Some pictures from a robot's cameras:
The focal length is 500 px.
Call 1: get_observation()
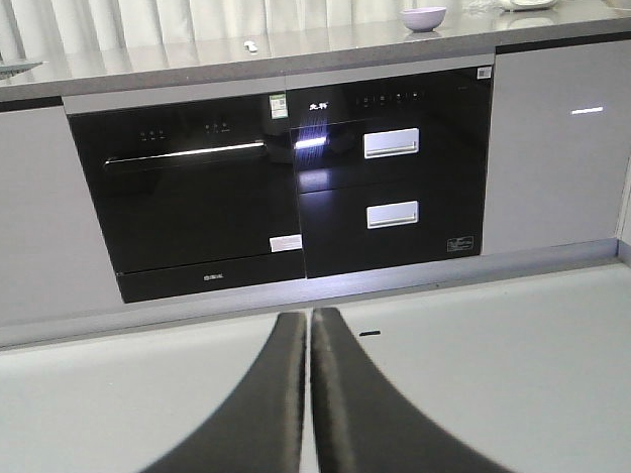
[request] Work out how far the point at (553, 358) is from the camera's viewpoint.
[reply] 145 centimeters
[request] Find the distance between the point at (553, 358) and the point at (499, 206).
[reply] 47 centimeters
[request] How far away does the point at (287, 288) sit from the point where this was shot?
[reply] 167 centimeters
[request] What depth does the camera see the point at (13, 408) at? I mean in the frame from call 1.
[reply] 146 centimeters
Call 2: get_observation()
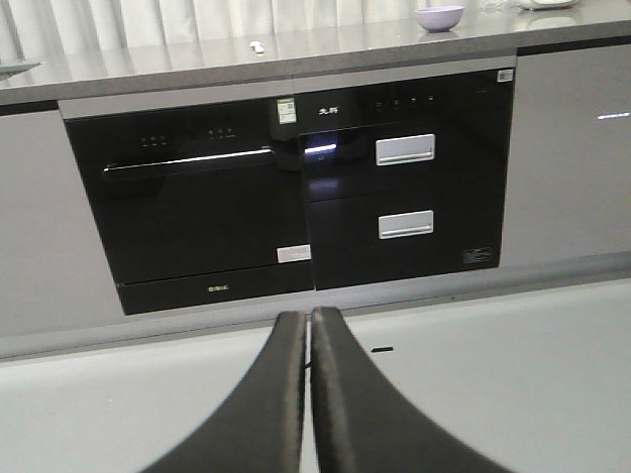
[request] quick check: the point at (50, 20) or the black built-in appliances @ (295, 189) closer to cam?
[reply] the black built-in appliances @ (295, 189)
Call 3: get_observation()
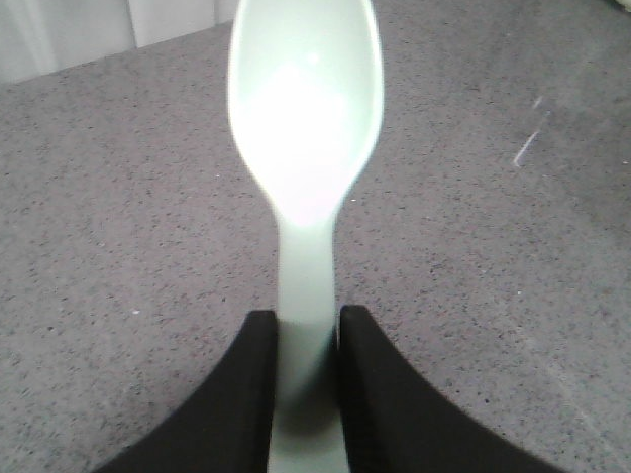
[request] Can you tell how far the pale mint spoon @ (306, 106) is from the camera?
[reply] 15 centimeters
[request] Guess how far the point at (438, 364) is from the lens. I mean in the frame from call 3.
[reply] 41 centimeters
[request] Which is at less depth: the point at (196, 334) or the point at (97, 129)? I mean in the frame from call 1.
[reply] the point at (97, 129)
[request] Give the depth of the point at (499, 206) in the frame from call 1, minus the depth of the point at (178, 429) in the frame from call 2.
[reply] 30 centimeters
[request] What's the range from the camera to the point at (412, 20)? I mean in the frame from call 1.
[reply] 144 centimeters
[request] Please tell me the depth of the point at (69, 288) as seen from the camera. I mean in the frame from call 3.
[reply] 41 centimeters
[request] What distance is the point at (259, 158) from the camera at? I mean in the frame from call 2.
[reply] 139 centimeters
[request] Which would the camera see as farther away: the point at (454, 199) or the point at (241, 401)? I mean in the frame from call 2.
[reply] the point at (454, 199)
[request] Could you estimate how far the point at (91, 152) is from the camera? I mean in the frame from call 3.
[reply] 48 centimeters
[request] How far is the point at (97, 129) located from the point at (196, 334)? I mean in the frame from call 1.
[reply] 74 centimeters
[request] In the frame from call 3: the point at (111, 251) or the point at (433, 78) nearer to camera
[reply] the point at (111, 251)
